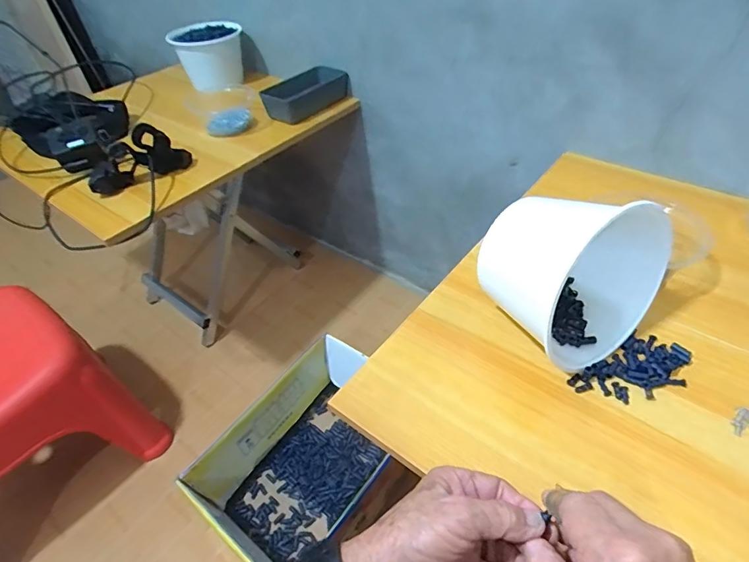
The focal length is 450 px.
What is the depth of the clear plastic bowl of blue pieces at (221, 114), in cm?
90.0
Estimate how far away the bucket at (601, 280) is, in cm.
46.5
